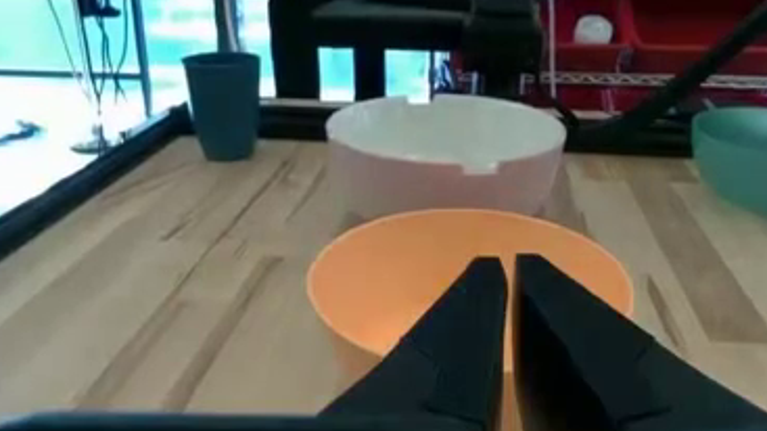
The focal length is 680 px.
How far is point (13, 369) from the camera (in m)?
0.380
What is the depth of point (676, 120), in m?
0.818
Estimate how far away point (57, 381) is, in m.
0.369
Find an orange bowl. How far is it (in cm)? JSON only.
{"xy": [387, 266], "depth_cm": 38.5}
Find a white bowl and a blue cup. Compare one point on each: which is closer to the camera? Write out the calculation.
White bowl: pixel (448, 172), depth: about 36.4 cm
Blue cup: pixel (220, 72), depth: about 68.1 cm
Depths: 36.4 < 68.1
Answer: white bowl
